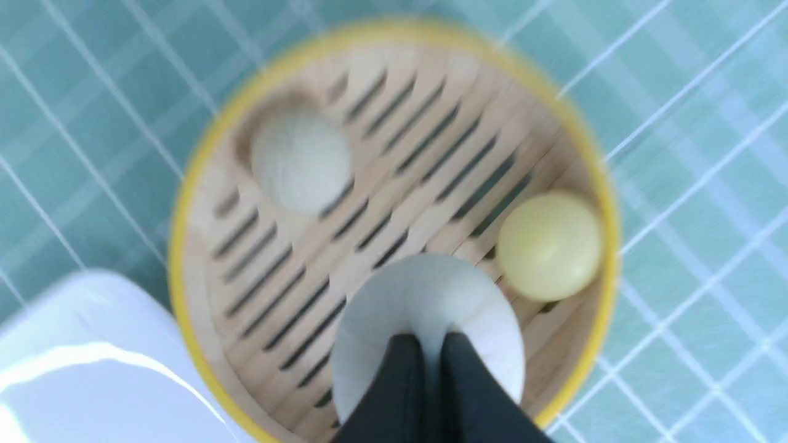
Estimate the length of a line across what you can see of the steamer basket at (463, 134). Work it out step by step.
Actual size ≈ 22.7 cm
Opposite edges: (171, 244), (616, 213)
Size in the image = √((616 - 171)² + (244 - 213)²) = 446 px
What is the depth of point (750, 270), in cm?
34.0
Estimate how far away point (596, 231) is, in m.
0.279
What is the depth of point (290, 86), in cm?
30.5
